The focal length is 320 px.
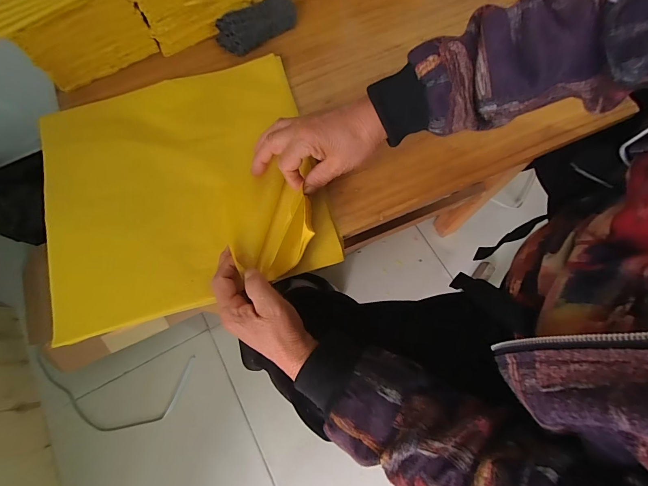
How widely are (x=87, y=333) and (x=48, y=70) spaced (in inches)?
13.26

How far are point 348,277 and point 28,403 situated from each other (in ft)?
2.656

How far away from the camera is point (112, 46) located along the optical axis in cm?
41.3

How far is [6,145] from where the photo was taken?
748mm

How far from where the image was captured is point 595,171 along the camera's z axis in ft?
1.382

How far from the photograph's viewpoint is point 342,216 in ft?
1.207

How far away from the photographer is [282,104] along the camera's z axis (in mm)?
412

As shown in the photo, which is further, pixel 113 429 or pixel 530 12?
pixel 113 429

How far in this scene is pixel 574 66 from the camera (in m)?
0.258

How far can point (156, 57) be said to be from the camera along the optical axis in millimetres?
445

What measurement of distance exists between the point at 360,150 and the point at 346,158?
1.5cm

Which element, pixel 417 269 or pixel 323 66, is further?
pixel 417 269

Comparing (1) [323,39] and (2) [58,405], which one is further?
(2) [58,405]

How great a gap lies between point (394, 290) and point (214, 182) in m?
0.569

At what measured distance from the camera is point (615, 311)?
0.206m

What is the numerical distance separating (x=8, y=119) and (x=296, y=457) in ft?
3.338

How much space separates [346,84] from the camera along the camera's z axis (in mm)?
424

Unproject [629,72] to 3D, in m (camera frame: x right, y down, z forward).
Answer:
(0.225, -0.126, 0.245)

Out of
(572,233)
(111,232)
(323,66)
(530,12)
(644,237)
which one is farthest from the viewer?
(323,66)

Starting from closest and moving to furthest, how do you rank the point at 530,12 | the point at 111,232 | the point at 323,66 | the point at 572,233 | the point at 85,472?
the point at 530,12 → the point at 572,233 → the point at 111,232 → the point at 323,66 → the point at 85,472

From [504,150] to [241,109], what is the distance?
32.8 centimetres

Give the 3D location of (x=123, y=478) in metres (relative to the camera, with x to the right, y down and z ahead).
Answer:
(-0.451, 0.530, 0.690)

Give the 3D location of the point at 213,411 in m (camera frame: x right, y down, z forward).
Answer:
(-0.264, 0.402, 0.744)
